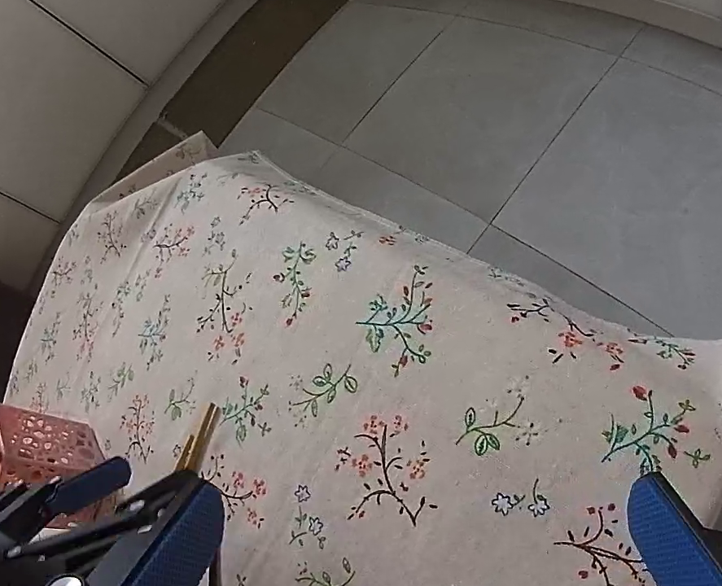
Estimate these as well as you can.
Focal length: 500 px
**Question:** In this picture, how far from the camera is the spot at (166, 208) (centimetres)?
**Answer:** I'd estimate 43.5 centimetres.

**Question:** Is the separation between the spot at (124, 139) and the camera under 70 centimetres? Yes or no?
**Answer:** no

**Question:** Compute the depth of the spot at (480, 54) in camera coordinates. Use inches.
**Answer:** About 26.3 inches.

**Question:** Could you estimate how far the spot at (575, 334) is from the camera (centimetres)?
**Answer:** About 20.8 centimetres from the camera.

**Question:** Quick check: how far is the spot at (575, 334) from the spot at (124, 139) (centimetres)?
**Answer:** About 125.7 centimetres apart.

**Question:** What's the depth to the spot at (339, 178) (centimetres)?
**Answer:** Estimated at 71.8 centimetres.

